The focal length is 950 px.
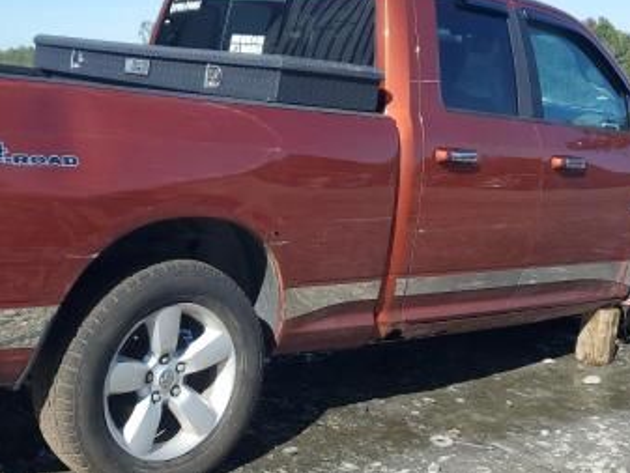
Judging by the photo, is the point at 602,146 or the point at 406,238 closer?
the point at 406,238

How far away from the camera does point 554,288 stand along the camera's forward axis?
528 cm

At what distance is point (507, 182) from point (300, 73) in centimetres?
135

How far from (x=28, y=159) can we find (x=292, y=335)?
4.79 ft

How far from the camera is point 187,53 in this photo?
3.99m

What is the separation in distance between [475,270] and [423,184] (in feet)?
2.18

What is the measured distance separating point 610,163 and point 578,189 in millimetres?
359

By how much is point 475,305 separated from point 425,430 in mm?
657

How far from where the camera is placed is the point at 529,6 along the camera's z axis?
5066mm

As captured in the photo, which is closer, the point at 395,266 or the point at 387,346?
the point at 395,266

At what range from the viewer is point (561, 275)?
527 cm

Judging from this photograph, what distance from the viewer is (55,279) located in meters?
3.06

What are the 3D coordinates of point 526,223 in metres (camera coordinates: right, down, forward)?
(1.02, -0.06, 4.82)

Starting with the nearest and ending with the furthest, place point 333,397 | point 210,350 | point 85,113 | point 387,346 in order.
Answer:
point 85,113, point 210,350, point 333,397, point 387,346

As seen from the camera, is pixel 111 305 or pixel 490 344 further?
pixel 490 344

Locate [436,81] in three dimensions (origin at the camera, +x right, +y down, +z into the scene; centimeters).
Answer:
(52, -68, 429)

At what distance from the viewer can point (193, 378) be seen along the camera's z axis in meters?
3.72

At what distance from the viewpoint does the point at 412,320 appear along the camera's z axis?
4421 mm

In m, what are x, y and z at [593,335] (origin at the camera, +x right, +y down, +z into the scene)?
(1.68, 0.61, 6.00)

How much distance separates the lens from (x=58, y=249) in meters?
3.03

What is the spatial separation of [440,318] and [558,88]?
4.78ft

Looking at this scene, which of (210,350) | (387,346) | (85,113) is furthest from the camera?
(387,346)

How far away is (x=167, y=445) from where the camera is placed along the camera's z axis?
359cm
